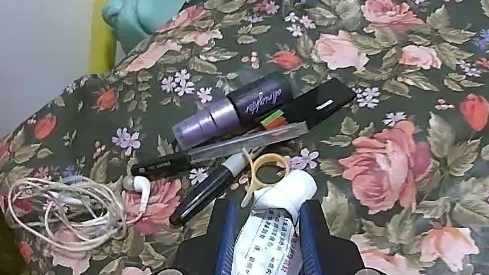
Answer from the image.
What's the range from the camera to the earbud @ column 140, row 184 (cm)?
24.0
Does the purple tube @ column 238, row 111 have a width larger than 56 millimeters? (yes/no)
no
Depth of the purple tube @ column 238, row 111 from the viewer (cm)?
24.1
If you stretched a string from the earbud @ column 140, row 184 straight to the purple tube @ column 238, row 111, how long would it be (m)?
0.088
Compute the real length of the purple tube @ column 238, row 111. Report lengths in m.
0.087
